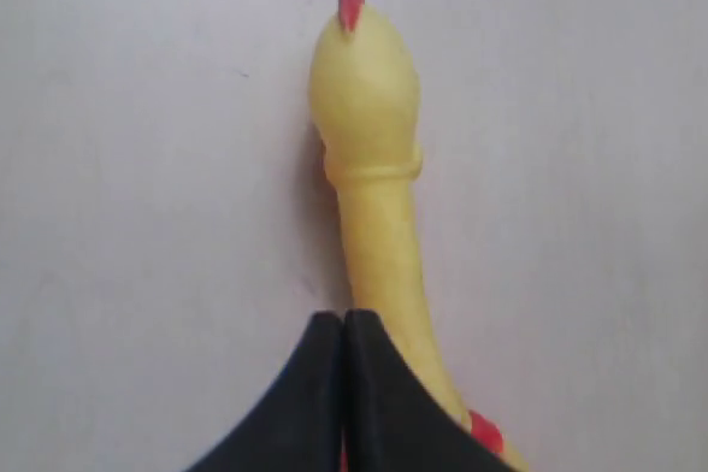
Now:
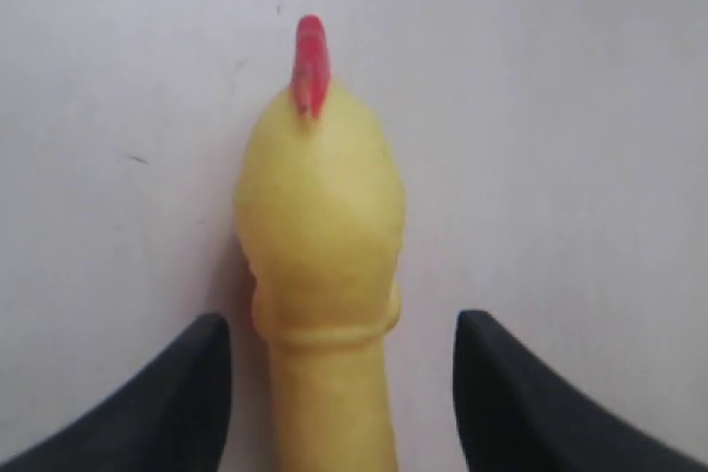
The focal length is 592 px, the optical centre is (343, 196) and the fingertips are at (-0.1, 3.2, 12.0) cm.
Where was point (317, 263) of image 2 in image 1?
[359, 123]
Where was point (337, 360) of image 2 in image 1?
[377, 187]
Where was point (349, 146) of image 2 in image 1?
[375, 47]
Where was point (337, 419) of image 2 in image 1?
[379, 222]
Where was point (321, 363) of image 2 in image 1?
[368, 189]
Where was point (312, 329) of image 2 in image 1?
[359, 167]
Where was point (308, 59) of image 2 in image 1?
out of view
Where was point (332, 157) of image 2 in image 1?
[364, 54]
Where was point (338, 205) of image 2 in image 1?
[370, 85]
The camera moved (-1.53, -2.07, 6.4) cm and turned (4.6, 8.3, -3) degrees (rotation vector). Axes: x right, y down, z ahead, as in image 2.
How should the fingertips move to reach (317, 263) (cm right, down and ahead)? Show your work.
In image 1: (359, 123)
Lens distortion: small
Corrected for the turn = (359, 123) rotated by (-4.6, -8.3, 3) degrees = (276, 169)
Disparity in y = 169 − 263 = -94 px
Pixels from centre = 169 − 196 = -27 px
Depth = (focal length × move down − pixels from centre × move ahead) / disparity = (592 × (-2.07) − (-27) × 6.4) / (-94) = (-1225.44 − (-172.8)) / (-94) = -1052.64 / (-94) = 11.2 cm
Right of the camera = (x − centre x) × depth / focal length = (317 − 343) × 11.2 / 592 = -0.5 cm
Down from the camera = (y − centre y) × depth / focal length = (263 − 196) × 11.2 / 592 = 1.3 cm
Offset = (right, down, depth) − fingertips = (-0.5, 1.3, 11.2) − (-0.1, 3.2, 12.0) = (-0.4, -1.9, -0.8) cm
Between the fingers? no
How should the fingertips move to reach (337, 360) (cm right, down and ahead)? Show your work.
In image 1: (377, 187)
Lens distortion: small
Corrected for the turn = (377, 187) rotated by (-4.6, -8.3, 3) degrees = (290, 234)
Disparity in y = 234 − 360 = -126 px
Pixels from centre = 234 − 196 = 38 px
Depth = (focal length × move down − pixels from centre × move ahead) / disparity = (592 × (-2.07) − 38 × 6.4) / (-126) = (-1225.44 − 243.2) / (-126) = -1468.64 / (-126) = 11.7 cm
Right of the camera = (x − centre x) × depth / focal length = (337 − 343) × 11.7 / 592 = -0.1 cm
Down from the camera = (y − centre y) × depth / focal length = (360 − 196) × 11.7 / 592 = 3.2 cm
Offset = (right, down, depth) − fingertips = (-0.1, 3.2, 11.7) − (-0.1, 3.2, 12.0) = (0.0, 0.0, -0.3) cm
Between the fingers? yes
